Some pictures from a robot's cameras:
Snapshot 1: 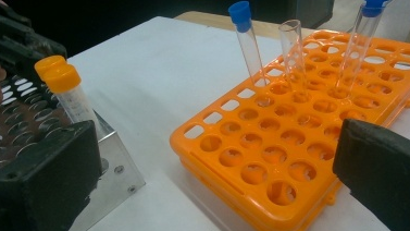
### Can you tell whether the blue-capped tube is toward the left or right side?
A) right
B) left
A) right

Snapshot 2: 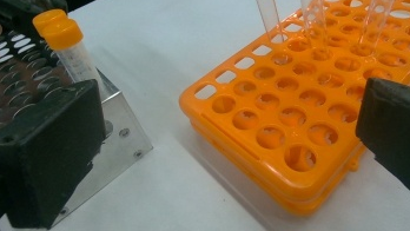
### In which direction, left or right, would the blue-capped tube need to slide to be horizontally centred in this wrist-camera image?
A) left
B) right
A) left

